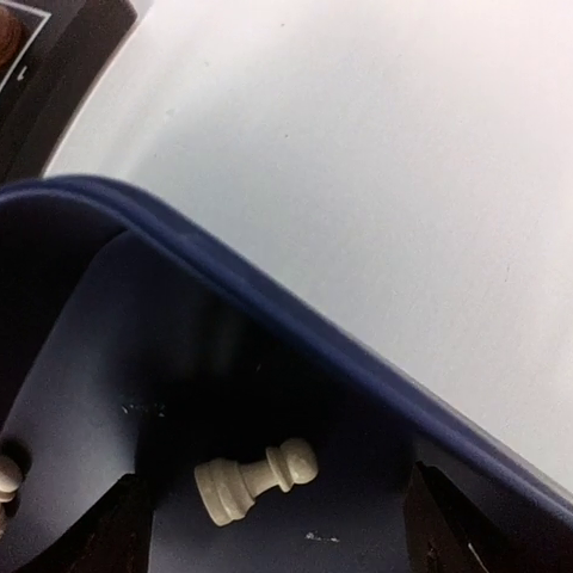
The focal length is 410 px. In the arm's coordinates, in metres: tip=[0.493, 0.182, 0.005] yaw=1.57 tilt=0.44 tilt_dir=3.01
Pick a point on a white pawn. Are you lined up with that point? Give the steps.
White pawn: pixel (230, 486)
Going straight down, the gripper lands at: (278, 491)
Error right in the picture ≈ -0.011 m
Error up in the picture ≈ 0.003 m
Picture right, in the arm's axes = (cos(yaw), sin(yaw)) = (cos(1.57), sin(1.57)) = (0.001, 1.000)
Picture up, in the arm's axes = (-sin(yaw), cos(yaw)) = (-1.000, 0.001)
Move = error right × picture right + error up × picture up = -0.011 × (0.001, 1.000) + 0.003 × (-1.000, 0.001) = (-0.003, -0.011) m
New position = tip + move = (0.493, 0.182) + (-0.003, -0.011) = (0.490, 0.171) m
Length of the move = √((-0.003)² + (-0.011)²) = 0.011 m
Lined up (within 0.02 m)? 0.011 < 0.02, so yes
